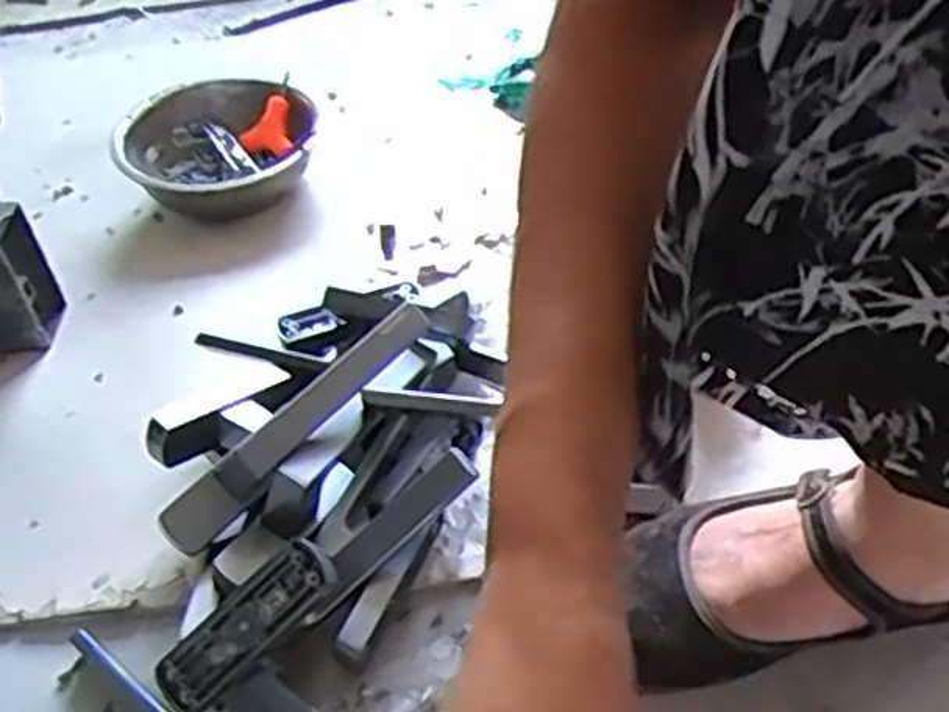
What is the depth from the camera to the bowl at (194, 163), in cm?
91.8
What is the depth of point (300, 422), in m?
0.545
